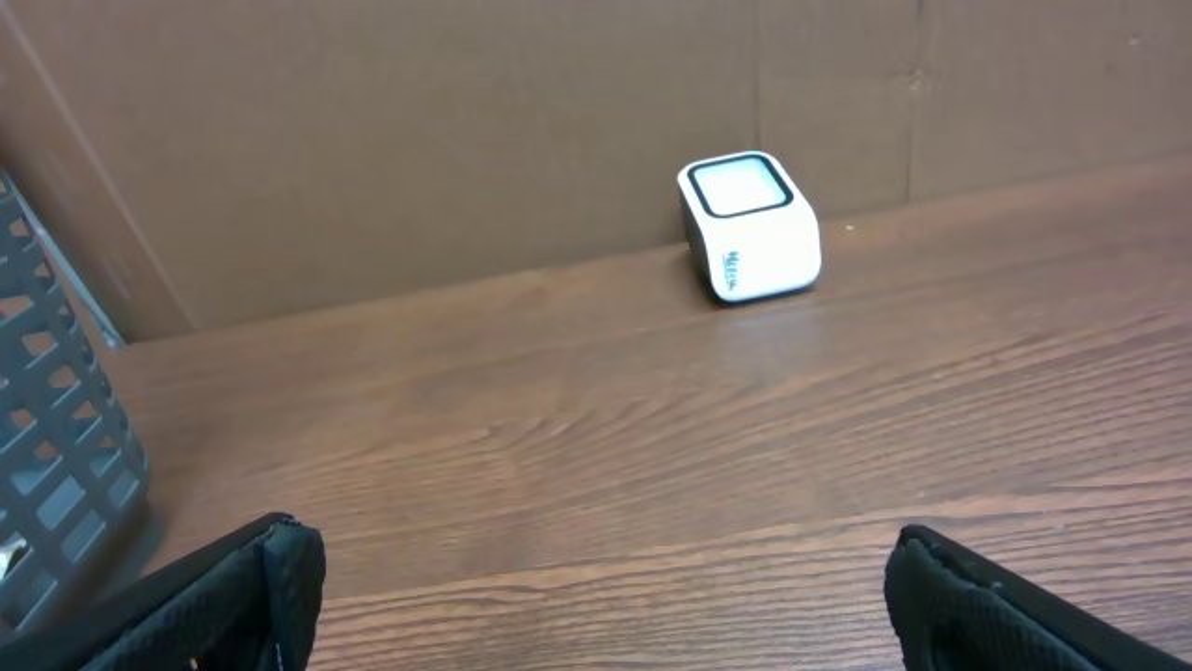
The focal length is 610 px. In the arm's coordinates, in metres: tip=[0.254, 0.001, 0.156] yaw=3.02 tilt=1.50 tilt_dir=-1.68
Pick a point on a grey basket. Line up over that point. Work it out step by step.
Grey basket: at (71, 457)
Spot straight below the gripper: below the image
Gap right in the image: about -0.282 m
Gap up in the image: about 0.164 m
Image right, in the arm's axes = (cos(yaw), sin(yaw)) = (cos(3.02), sin(3.02)) = (-0.993, 0.121)
Image up, in the arm's axes = (-sin(yaw), cos(yaw)) = (-0.121, -0.993)
Move = gap right * image right + gap up * image up = -0.282 * (-0.993, 0.121) + 0.164 * (-0.121, -0.993) = (0.260, -0.197) m
Target = tip + move = (0.254, 0.001) + (0.260, -0.197) = (0.514, -0.196) m
Distance to move = sqrt(0.260^2 + (-0.197)^2) = 0.326 m
Lined up to begin with (within 0.02 m)? 0.326 >= 0.02, so no
